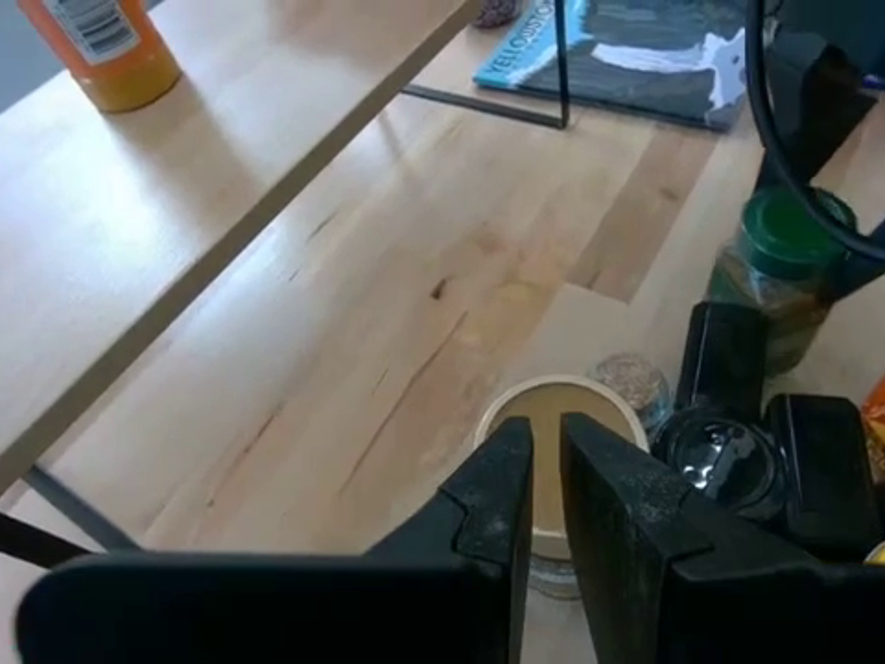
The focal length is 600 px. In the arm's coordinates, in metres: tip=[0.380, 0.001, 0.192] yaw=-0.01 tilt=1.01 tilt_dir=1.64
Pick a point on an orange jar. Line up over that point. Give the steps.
Orange jar: at (100, 34)
Going straight down, the gripper lands at: (565, 648)
Error right in the picture: about -0.187 m
Error up in the picture: about 0.220 m
Picture right, in the arm's axes = (cos(yaw), sin(yaw)) = (cos(-0.01), sin(-0.01)) = (1.000, -0.010)
Picture up, in the arm's axes = (-sin(yaw), cos(yaw)) = (0.010, 1.000)
Move = error right * picture right + error up * picture up = -0.187 * (1.000, -0.010) + 0.220 * (0.010, 1.000) = (-0.185, 0.222) m
Goal = tip + move = (0.380, 0.001) + (-0.185, 0.222) = (0.195, 0.223) m
Length of the move = sqrt((-0.185)^2 + 0.222^2) = 0.289 m
Lined up to begin with (within 0.02 m)? 0.289 >= 0.02, so no
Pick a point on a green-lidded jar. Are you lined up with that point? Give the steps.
Green-lidded jar: at (780, 251)
Going straight down, the gripper lands at: (565, 648)
Error right in the picture: about 0.098 m
Error up in the picture: about 0.120 m
Picture right, in the arm's axes = (cos(yaw), sin(yaw)) = (cos(-0.01), sin(-0.01)) = (1.000, -0.010)
Picture up, in the arm's axes = (-sin(yaw), cos(yaw)) = (0.010, 1.000)
Move = error right * picture right + error up * picture up = 0.098 * (1.000, -0.010) + 0.120 * (0.010, 1.000) = (0.099, 0.119) m
Goal = tip + move = (0.380, 0.001) + (0.099, 0.119) = (0.479, 0.120) m
Length of the move = sqrt(0.099^2 + 0.119^2) = 0.155 m
Lined up (within 0.02 m)? 0.155 >= 0.02, so no
